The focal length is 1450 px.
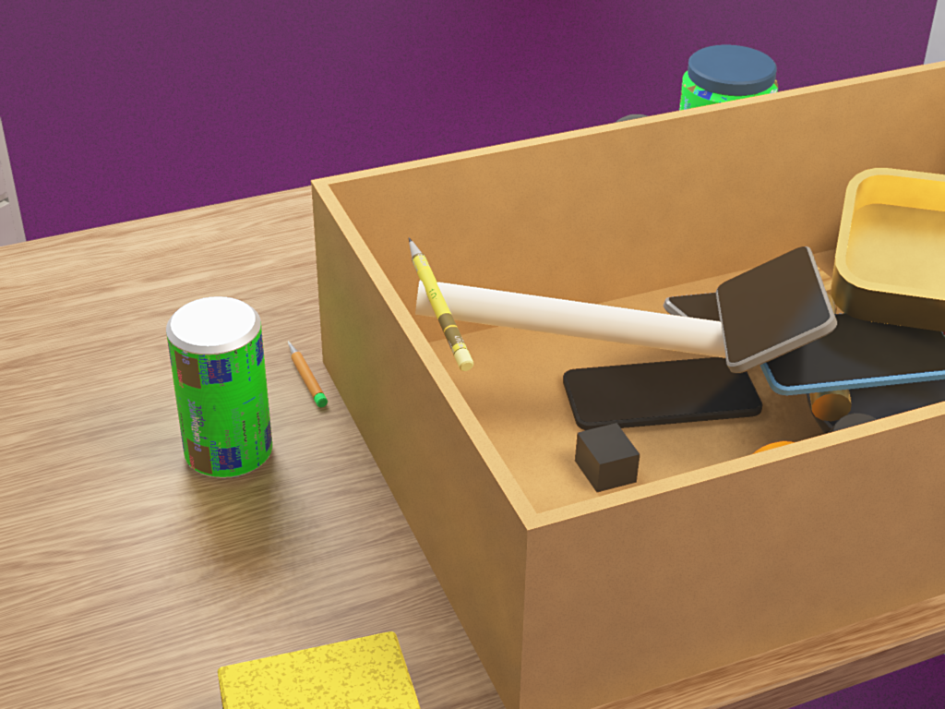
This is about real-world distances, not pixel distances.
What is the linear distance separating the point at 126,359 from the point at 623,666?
1.675 ft

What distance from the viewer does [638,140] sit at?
1160mm

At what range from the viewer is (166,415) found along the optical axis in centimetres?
112.3

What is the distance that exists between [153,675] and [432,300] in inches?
12.31

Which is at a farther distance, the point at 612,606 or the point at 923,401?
the point at 923,401

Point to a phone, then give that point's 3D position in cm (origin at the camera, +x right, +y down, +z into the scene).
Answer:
(859, 358), at (27.0, 0.3, 100.8)

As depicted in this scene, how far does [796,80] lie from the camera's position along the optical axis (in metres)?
3.190

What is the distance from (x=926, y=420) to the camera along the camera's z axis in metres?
0.862

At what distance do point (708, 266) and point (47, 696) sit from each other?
66.5 centimetres

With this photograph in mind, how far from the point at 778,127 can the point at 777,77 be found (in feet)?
6.829

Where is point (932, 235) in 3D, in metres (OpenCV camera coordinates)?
(0.342, -0.088, 1.075)

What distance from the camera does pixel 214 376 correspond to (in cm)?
100.3

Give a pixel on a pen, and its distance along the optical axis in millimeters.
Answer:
[441, 309], 1005 millimeters

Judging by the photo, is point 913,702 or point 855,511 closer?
point 855,511

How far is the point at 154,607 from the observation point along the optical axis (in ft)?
3.158

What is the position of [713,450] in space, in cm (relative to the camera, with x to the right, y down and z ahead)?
(18.2, 7.2, 109.2)

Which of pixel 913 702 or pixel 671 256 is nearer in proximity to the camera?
pixel 671 256

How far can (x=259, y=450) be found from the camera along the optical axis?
1.062 metres

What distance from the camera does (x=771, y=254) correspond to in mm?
1291
